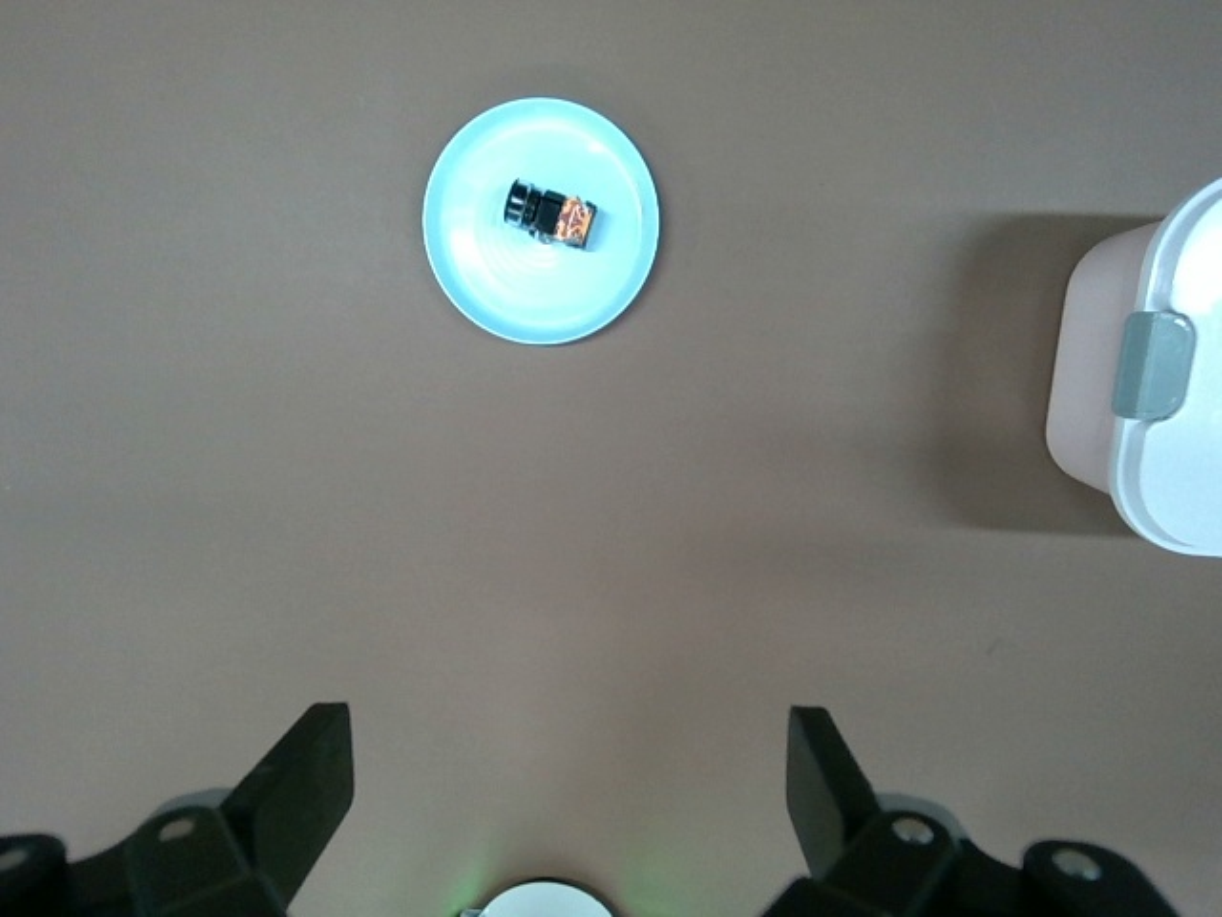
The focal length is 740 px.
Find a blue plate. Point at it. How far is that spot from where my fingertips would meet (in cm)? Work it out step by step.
Where the fingertips would meet: pixel (570, 746), depth ≈ 16.4 cm
Blue plate: pixel (527, 291), depth ≈ 59.7 cm
Ahead = object depth − fingertip depth = 59.7 − 16.4 = 43.3 cm
Right of the fingertips ≈ -6.2 cm
Down from the fingertips ≈ -20.4 cm
Distance = √(ahead² + right² + down²) = √(43.3² + (-6.2)² + (-20.4)²) = 48.3 cm
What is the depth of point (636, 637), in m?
0.655
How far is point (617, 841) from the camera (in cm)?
69.4
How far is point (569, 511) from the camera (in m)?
0.636
